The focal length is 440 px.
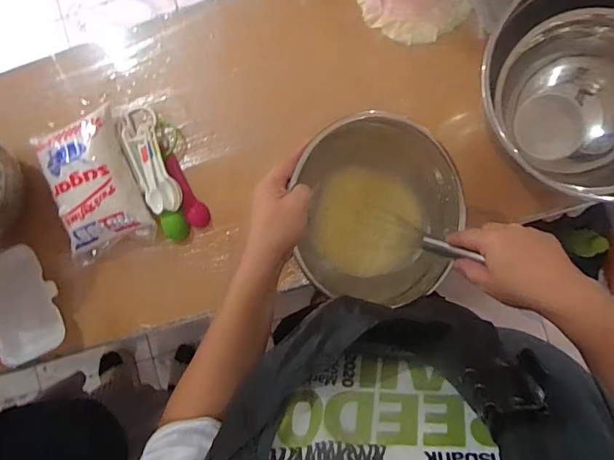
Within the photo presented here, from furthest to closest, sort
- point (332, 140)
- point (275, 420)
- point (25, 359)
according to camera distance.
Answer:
point (25, 359)
point (332, 140)
point (275, 420)

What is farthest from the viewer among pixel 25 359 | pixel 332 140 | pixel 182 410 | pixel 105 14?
pixel 105 14

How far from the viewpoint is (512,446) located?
0.25m

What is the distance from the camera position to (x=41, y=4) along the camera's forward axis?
1582 millimetres

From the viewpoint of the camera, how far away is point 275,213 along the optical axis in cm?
45.3

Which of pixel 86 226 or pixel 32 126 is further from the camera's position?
pixel 32 126

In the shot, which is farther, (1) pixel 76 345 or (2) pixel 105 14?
(2) pixel 105 14

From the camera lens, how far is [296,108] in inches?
28.32

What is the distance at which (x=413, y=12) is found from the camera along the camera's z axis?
64.8 centimetres

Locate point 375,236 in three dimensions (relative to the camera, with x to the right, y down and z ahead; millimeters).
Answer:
(94, 10, 615)

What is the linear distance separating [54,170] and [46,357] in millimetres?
283

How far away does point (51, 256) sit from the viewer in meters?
0.76

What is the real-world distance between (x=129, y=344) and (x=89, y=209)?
2.923ft

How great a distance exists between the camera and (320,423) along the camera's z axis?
0.29 meters

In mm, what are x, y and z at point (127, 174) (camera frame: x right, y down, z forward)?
(-267, -83, 661)

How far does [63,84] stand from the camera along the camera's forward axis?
0.70m

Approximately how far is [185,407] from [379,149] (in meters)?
0.40

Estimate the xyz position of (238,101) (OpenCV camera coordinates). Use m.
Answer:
(-0.107, -0.202, 0.697)

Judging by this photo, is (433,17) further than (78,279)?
No

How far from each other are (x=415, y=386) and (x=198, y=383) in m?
0.24

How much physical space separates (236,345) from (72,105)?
51.4 centimetres

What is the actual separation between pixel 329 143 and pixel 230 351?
12.21 inches

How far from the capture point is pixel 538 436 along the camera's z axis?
25.1 centimetres
